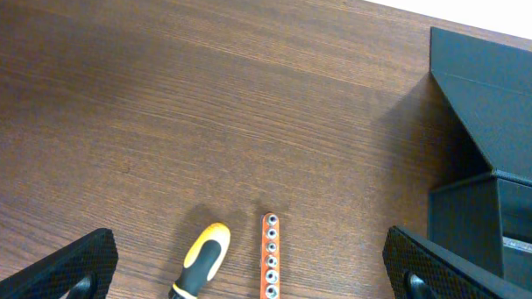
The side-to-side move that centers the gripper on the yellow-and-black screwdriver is 39 millimeters left.
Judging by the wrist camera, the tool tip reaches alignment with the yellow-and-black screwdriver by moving down.
